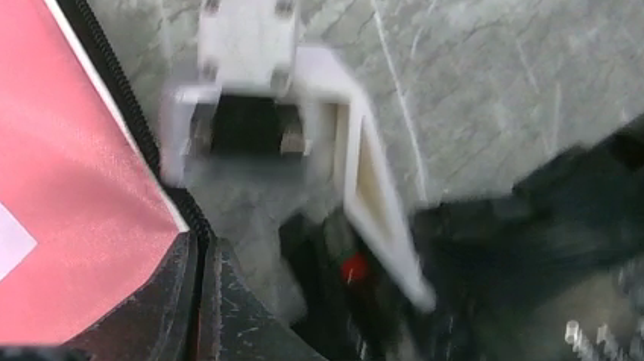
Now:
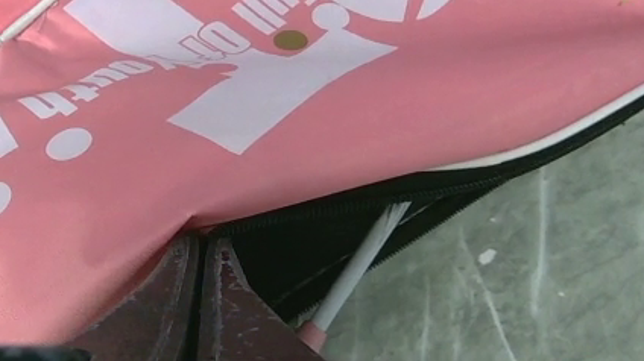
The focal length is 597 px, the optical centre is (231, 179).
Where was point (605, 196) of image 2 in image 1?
[459, 98]
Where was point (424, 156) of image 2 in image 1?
hidden
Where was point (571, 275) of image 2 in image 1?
[450, 171]
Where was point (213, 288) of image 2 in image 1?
on the gripper
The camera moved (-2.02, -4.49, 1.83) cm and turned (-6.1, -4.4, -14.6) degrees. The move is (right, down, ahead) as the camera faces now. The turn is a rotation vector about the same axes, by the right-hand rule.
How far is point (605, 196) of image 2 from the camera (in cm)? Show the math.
In image 1: (459, 98)
Lens distortion: small
Corrected for the turn = (459, 98) rotated by (6.1, 4.4, 14.6) degrees = (539, 99)
Parallax in y = 99 - 196 = -97 px
Pixels from centre = 99 - 179 = -80 px
Depth = (focal length × move down - pixels from centre × move ahead) / parallax = (597 × (-4.49) - (-80) × 1.83) / (-97) = (-2680.53 - (-146.4)) / (-97) = -2534.13 / (-97) = 26.1 cm
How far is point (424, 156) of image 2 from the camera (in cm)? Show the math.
In image 1: hidden, so can't triangulate
Depth by eye ≈ 16.3 cm
